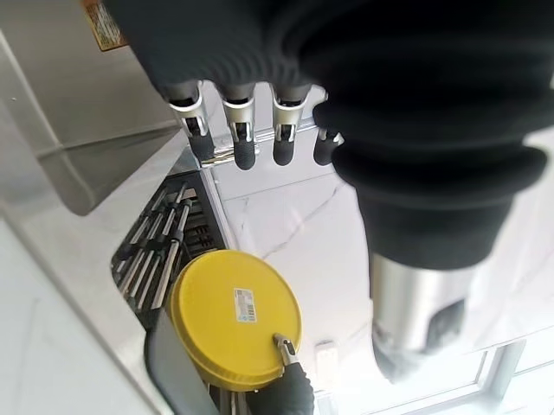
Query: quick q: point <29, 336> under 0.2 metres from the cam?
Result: yes
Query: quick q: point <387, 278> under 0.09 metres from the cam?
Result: yes
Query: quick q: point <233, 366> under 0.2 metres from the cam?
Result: no
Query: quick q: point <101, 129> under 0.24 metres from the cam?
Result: no
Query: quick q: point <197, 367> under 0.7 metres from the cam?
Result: yes
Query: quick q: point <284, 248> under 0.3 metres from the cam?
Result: no
